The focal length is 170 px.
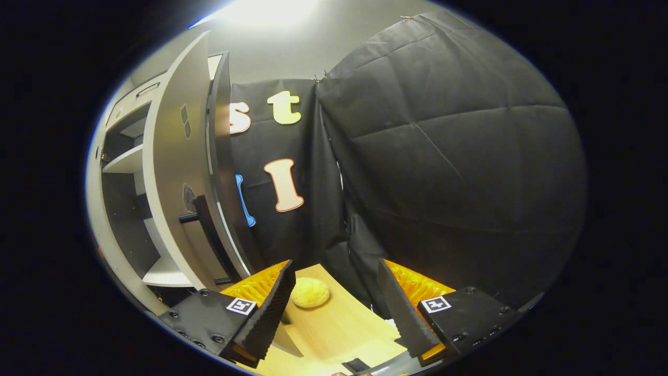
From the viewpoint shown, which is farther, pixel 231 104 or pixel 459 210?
pixel 231 104

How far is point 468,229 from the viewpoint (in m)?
0.374

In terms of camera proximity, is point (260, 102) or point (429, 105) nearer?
point (429, 105)

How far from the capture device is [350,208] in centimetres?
102.0

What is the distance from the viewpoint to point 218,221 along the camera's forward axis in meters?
0.292

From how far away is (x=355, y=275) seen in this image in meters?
0.961

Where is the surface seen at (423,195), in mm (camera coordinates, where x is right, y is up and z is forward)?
(304, -27, 513)

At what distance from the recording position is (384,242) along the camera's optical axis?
82.2 centimetres

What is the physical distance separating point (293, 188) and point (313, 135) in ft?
1.290

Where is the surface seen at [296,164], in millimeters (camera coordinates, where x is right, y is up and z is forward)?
(-208, 151, 919)

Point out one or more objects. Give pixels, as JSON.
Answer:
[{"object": "wooden table", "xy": [340, 330]}]

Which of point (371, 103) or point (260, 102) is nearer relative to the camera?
point (371, 103)

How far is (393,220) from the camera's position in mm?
697

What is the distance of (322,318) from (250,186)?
75.8 centimetres

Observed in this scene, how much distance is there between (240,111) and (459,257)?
49.71 inches

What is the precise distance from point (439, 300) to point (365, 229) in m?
0.922

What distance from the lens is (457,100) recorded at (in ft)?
1.012

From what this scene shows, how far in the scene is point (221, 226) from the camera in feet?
0.970
